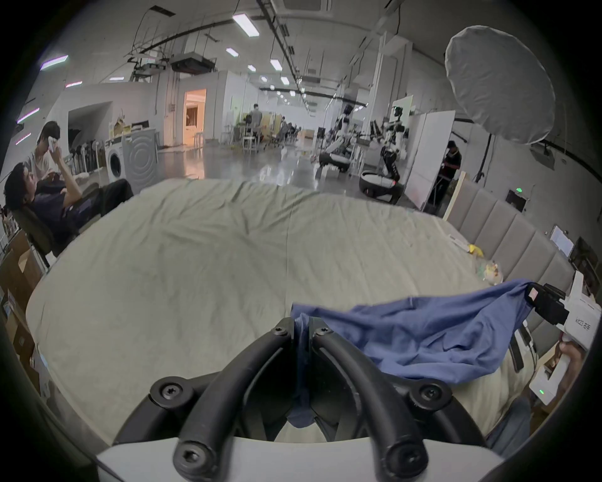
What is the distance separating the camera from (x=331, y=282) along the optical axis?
1.401ft

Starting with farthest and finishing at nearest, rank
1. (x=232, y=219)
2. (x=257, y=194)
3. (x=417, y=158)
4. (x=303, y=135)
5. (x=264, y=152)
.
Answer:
(x=303, y=135), (x=264, y=152), (x=417, y=158), (x=257, y=194), (x=232, y=219)

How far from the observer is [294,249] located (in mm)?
513

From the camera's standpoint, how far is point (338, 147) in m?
3.61

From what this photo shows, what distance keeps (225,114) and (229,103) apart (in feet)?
1.69

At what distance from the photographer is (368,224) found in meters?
0.72

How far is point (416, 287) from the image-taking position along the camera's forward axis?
0.45m

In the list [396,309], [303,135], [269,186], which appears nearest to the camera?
[396,309]

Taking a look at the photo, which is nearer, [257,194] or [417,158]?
[257,194]

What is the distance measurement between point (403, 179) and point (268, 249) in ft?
12.23

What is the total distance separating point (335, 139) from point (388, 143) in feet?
5.67

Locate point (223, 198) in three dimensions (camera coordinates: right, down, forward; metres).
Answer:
(-0.343, -0.192, 0.727)

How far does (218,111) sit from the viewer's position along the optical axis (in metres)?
4.92

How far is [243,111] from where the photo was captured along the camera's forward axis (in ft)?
17.79

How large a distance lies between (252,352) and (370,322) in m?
0.30

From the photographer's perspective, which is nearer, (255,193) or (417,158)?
(255,193)

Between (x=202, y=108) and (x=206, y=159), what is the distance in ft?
11.45

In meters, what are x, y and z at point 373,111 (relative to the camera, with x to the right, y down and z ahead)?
(2.189, -3.968, 4.202)

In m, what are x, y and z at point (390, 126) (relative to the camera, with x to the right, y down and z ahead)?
(1.328, -1.714, 2.086)

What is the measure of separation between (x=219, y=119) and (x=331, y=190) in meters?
5.55

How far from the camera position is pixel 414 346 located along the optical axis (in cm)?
26.8

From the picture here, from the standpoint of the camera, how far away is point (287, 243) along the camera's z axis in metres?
0.53

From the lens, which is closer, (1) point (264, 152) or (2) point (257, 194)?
(2) point (257, 194)
